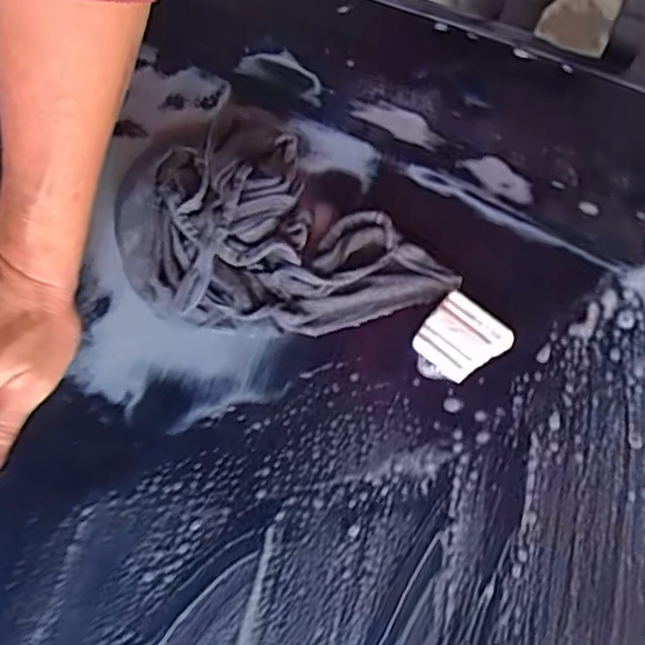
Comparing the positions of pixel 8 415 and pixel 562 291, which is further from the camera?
pixel 562 291

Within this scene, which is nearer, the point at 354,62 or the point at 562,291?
the point at 562,291

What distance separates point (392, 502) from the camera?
1.394 feet

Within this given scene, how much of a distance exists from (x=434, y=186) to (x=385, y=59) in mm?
132

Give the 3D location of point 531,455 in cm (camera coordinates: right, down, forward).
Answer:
(13.7, 8.7, 44.4)

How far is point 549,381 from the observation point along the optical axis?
463 mm

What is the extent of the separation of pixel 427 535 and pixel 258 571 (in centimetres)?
10.7

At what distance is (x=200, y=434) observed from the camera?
1.408 ft

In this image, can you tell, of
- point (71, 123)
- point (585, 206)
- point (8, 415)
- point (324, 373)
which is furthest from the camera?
point (585, 206)

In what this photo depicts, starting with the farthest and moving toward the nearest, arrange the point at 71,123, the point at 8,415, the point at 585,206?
the point at 585,206
the point at 8,415
the point at 71,123

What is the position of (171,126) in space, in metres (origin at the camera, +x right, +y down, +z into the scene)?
(-0.113, -0.146, 0.503)

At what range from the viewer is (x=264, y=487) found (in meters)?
0.422

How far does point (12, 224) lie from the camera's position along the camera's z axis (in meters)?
0.396

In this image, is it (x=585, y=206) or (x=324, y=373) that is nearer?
(x=324, y=373)

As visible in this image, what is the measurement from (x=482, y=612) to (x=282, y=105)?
1.251 ft

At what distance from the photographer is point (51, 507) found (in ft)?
1.346

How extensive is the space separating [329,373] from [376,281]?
73 mm

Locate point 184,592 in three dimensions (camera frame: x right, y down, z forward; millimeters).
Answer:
(-82, 160, 400)

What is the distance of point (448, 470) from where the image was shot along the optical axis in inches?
17.11

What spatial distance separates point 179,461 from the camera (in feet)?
1.389

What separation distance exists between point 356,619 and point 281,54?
419 mm

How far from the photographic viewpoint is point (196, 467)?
0.423m

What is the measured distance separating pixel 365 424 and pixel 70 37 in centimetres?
27.9
